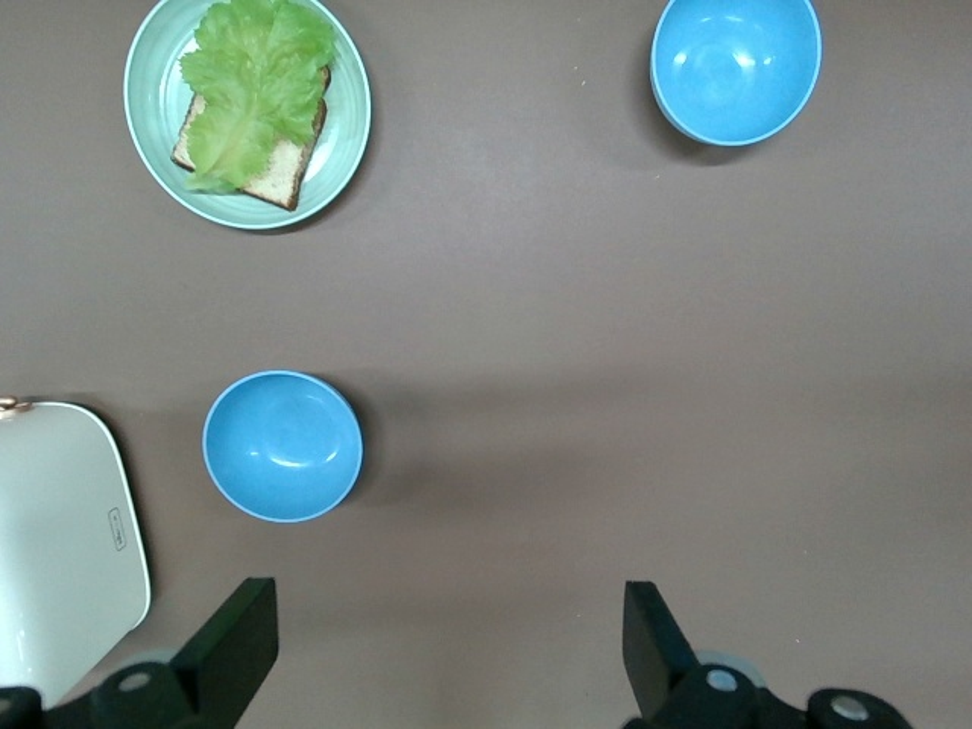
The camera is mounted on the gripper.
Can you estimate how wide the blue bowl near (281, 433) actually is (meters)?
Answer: roughly 0.133 meters
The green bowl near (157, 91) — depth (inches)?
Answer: Maybe 19.2 inches.
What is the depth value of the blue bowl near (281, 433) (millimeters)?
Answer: Looks like 539 millimeters.
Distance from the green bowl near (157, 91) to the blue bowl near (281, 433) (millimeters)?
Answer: About 308 millimeters, straight-line.
